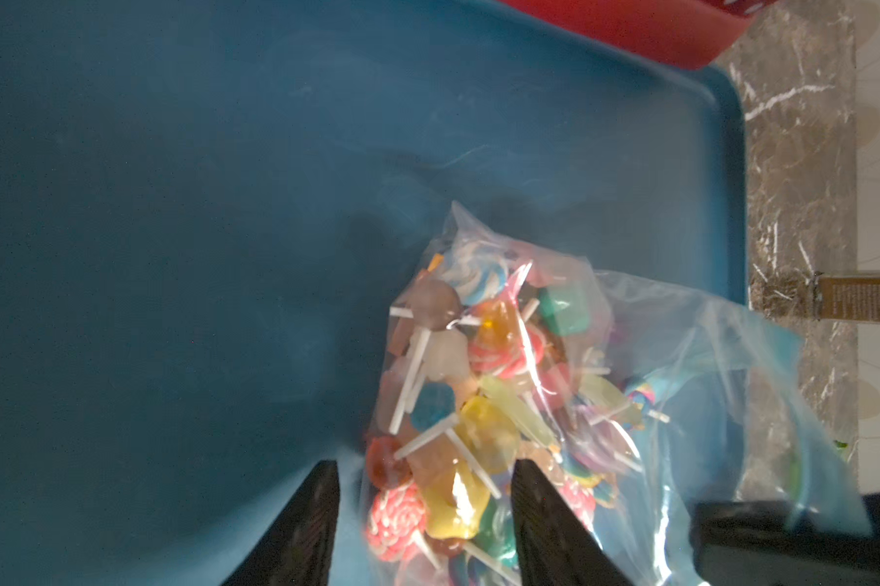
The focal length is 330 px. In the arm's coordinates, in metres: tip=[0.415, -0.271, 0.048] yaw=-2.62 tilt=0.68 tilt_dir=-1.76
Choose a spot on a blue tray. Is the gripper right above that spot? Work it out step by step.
Blue tray: at (221, 160)
Where the gripper would land: (424, 478)
Offset right in the picture: about -0.053 m
Offset up in the picture: about 0.085 m
Picture right, in the arm's axes = (cos(yaw), sin(yaw)) = (cos(-2.62), sin(-2.62)) = (-0.867, -0.498)
Picture up, in the arm's axes = (-sin(yaw), cos(yaw)) = (0.498, -0.867)
Move = offset right * picture right + offset up * picture up = -0.053 * (-0.867, -0.498) + 0.085 * (0.498, -0.867) = (0.088, -0.047) m
Target = tip + move = (0.415, -0.271) + (0.088, -0.047) = (0.503, -0.318) m
Length of the move = sqrt(0.088^2 + (-0.047)^2) = 0.100 m
Lined up (within 0.02 m)? 0.100 >= 0.02, so no
